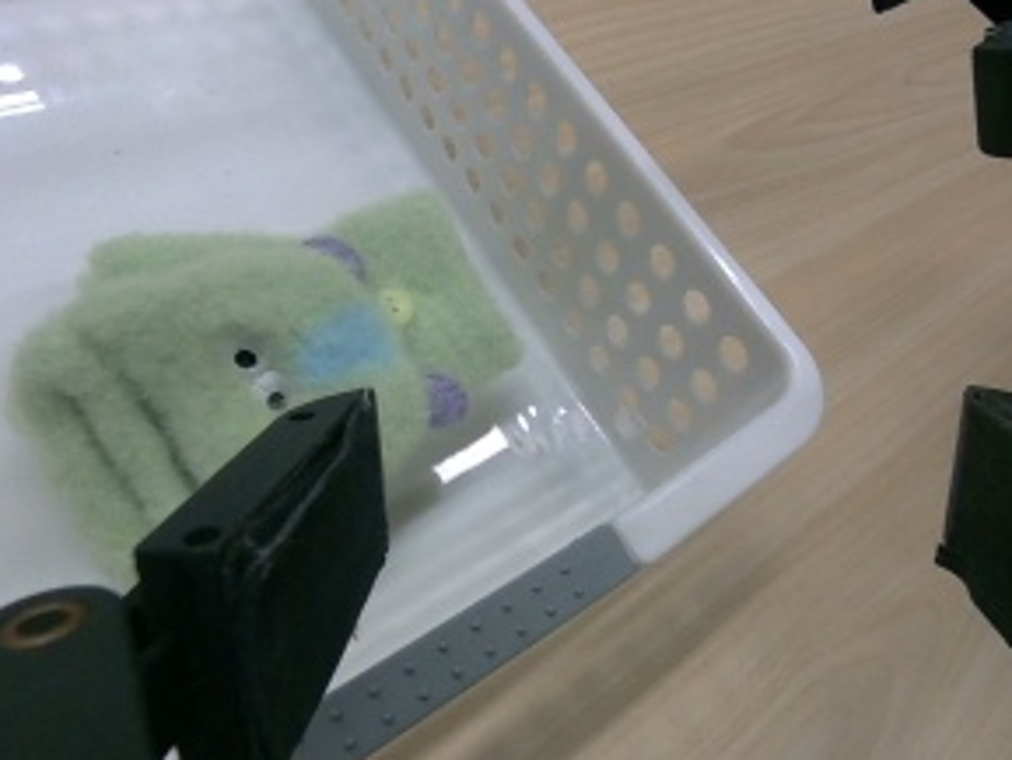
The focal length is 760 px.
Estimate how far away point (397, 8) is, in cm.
24.8
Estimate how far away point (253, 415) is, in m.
0.163
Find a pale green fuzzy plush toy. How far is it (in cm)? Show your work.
Pixel: (218, 327)
Edges: (36, 439), (471, 273)
Size in pixels = √((471 - 36)² + (439 - 273)²) = 466 px
Actual size ≈ 10.4 cm
Distance = focal length · actual size / size in pixels = 760 · 10.4 / 466 = 17.0 cm
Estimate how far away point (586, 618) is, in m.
0.212
